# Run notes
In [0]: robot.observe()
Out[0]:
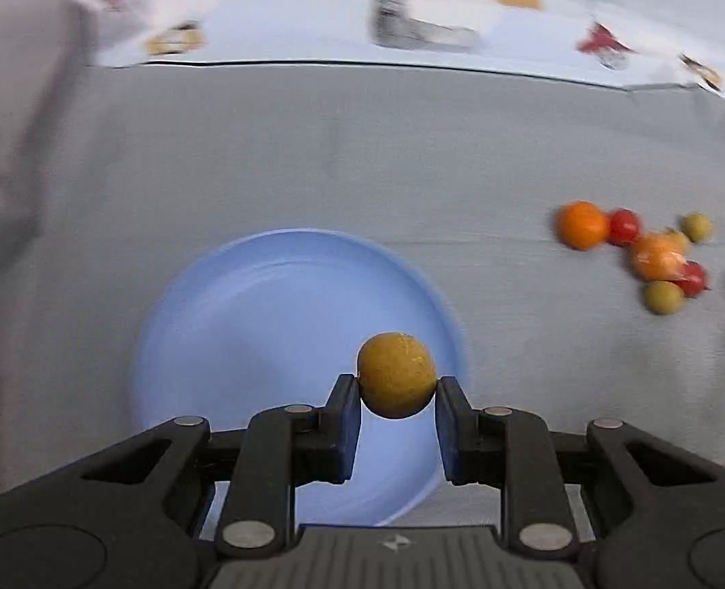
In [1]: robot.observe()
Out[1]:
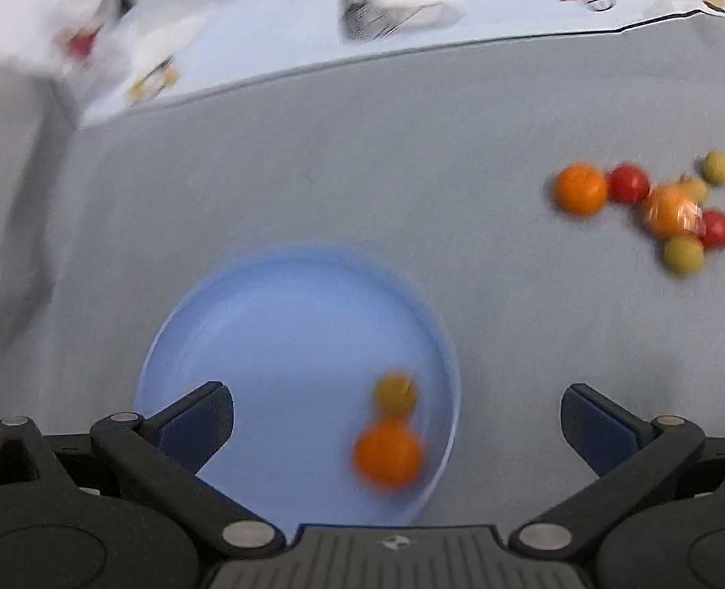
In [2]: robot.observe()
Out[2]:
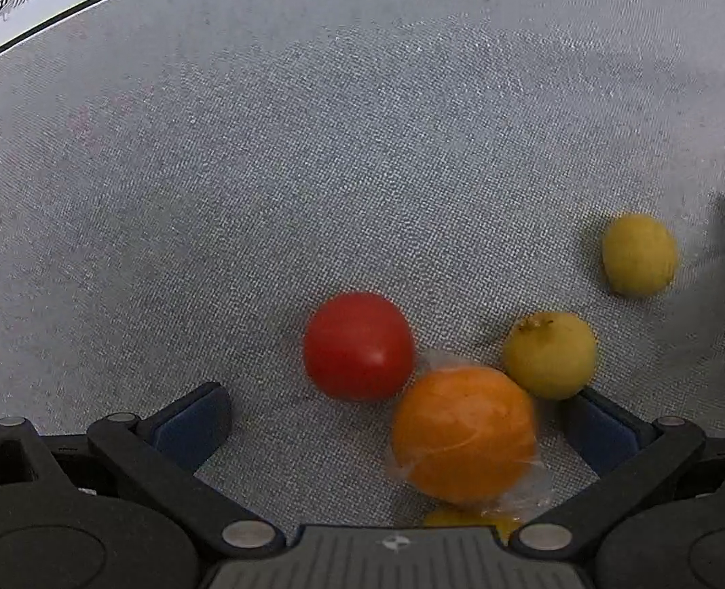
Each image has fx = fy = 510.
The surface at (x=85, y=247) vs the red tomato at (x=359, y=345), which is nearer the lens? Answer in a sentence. It looks like the red tomato at (x=359, y=345) is nearer.
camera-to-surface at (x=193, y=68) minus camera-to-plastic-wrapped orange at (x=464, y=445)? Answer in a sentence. The surface at (x=193, y=68) is farther by 5.6 cm.
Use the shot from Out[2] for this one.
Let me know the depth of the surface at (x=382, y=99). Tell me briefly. Looks like 16.0 cm.
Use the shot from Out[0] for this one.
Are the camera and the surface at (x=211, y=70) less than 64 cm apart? yes
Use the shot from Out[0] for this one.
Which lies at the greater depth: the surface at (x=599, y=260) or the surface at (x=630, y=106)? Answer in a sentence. That's the surface at (x=630, y=106).
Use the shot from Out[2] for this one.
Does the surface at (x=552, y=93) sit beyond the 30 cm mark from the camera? no
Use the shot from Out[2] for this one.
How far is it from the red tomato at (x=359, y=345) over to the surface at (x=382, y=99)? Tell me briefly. Approximately 8.5 cm.
